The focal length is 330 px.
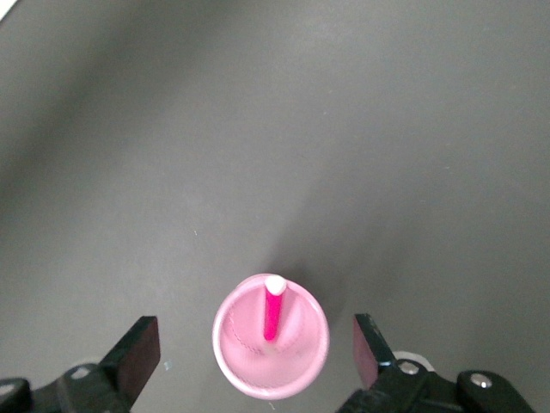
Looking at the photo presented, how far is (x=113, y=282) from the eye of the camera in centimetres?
34.9

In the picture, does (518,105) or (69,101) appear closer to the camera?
(69,101)

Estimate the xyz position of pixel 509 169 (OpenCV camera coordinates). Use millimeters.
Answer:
(278, -48, 396)

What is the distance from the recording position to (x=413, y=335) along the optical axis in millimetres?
365

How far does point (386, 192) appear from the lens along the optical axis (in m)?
0.381

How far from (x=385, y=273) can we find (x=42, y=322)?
0.366 metres

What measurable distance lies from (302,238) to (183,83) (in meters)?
0.222

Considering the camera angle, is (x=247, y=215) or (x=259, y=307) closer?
(x=259, y=307)

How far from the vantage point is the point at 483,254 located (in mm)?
381

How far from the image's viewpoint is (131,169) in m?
0.364

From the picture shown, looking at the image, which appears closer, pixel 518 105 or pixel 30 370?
pixel 30 370

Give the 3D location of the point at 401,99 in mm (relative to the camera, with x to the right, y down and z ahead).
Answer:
(148, -132, 397)

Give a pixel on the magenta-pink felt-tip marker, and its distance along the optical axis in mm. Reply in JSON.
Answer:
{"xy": [271, 311], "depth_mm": 273}

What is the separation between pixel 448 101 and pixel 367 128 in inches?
4.28

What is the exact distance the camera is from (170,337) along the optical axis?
346 mm

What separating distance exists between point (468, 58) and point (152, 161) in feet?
1.316

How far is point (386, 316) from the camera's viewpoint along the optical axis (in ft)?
1.198

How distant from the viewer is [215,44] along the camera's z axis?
38.8 centimetres
